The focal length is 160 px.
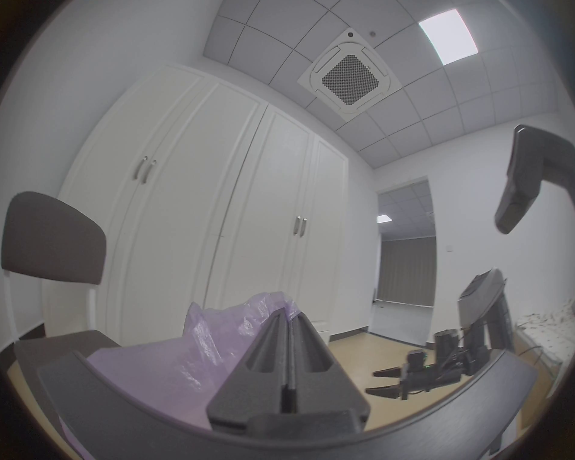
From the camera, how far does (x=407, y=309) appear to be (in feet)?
13.857

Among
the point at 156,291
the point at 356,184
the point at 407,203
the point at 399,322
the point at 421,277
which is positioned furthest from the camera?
the point at 421,277

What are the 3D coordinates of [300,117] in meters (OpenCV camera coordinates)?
(0.182, -1.512, 1.831)

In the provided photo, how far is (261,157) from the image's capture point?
788 millimetres

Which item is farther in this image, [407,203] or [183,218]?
[407,203]

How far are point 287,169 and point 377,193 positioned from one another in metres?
2.508

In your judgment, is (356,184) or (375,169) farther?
(375,169)

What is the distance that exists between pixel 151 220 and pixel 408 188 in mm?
4175

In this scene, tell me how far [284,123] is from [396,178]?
241.3 cm

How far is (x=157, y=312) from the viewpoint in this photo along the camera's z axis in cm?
45.1

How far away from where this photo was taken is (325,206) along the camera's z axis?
1.006m

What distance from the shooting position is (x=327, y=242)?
3.209 feet

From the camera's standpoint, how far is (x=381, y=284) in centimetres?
631.2

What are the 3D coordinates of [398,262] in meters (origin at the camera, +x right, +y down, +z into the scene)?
(4.895, 1.431, 5.964)

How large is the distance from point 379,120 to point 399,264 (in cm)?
630.0

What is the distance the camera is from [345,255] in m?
1.902

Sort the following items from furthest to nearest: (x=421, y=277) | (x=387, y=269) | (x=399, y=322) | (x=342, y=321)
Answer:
(x=387, y=269) > (x=421, y=277) > (x=399, y=322) > (x=342, y=321)

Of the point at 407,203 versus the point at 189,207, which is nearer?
the point at 189,207

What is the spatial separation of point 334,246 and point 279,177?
0.562m

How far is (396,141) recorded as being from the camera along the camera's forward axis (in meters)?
1.975

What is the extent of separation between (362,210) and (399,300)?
5.755 meters

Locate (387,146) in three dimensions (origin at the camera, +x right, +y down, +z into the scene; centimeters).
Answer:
(166.7, -139.2, 214.0)

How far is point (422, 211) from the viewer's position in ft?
11.933
